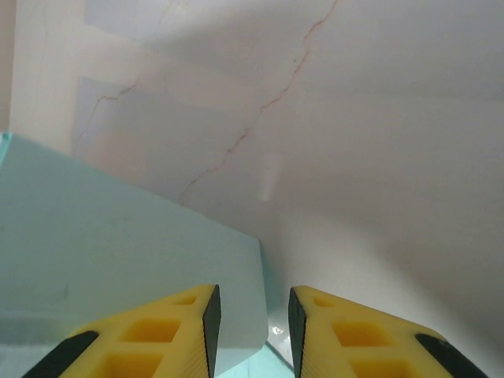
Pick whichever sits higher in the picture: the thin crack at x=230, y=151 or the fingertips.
the thin crack at x=230, y=151
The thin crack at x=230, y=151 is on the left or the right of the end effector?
left
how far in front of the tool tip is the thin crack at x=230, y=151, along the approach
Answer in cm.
7.9
